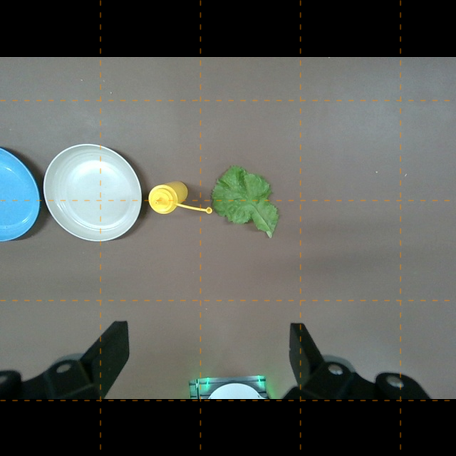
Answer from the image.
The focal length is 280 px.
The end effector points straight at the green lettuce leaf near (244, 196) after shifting 4.5 cm to the right and 8.0 cm up.
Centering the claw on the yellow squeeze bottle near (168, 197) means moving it 8.4 cm to the left and 7.7 cm up.
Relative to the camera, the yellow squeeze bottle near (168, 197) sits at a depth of 43.8 cm.
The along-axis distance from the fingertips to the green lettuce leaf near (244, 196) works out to 42.7 cm.
